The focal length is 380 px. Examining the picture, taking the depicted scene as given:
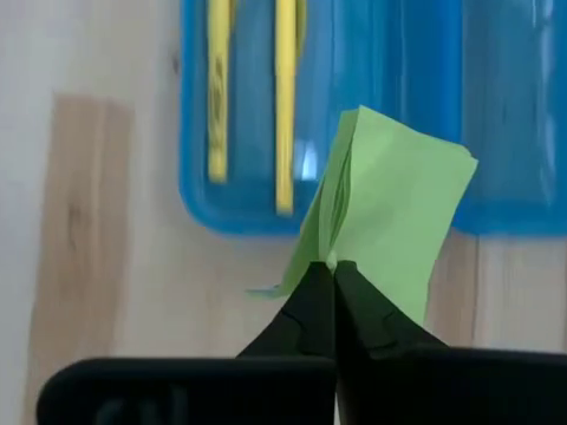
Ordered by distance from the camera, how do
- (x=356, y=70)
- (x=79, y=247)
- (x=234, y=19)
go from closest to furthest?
1. (x=79, y=247)
2. (x=234, y=19)
3. (x=356, y=70)

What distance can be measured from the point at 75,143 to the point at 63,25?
0.060 meters

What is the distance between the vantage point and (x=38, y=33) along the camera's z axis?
0.614 ft

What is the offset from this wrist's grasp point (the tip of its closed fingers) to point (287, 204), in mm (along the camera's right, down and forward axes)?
(-9, -23, 104)

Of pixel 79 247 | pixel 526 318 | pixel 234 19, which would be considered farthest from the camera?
pixel 526 318

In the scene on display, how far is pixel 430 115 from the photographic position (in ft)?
0.724

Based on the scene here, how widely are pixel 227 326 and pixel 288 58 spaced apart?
0.505 feet

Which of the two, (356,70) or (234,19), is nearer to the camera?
(234,19)

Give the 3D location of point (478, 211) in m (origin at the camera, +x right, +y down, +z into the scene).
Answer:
(0.127, 0.000, 0.245)

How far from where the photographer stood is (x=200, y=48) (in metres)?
0.202

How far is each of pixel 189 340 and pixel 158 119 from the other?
0.118 meters

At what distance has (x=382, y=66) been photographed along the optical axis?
23.8 centimetres

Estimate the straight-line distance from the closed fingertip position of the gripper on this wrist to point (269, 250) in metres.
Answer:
0.109

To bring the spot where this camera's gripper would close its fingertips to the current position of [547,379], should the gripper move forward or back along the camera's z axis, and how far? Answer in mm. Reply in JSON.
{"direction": "back", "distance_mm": 76}

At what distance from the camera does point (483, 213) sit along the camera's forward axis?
0.246 metres

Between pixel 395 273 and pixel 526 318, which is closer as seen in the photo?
pixel 395 273

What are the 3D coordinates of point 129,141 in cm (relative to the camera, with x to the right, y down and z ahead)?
(-8.0, -3.7, 19.7)

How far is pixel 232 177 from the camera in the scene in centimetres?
21.1

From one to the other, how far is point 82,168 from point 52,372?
0.101m

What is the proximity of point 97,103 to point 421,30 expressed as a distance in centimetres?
19.1

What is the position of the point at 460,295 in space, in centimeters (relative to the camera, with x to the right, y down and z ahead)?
(11.7, 5.5, 24.9)

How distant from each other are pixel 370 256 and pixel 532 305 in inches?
8.44

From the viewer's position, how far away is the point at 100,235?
0.192 metres

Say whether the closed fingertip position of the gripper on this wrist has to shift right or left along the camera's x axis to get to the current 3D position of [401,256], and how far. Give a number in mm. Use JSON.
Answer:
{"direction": "right", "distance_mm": 28}

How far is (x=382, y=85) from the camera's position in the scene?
23.7cm

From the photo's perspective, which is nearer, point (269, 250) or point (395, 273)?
point (395, 273)

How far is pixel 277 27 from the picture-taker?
21.3 centimetres
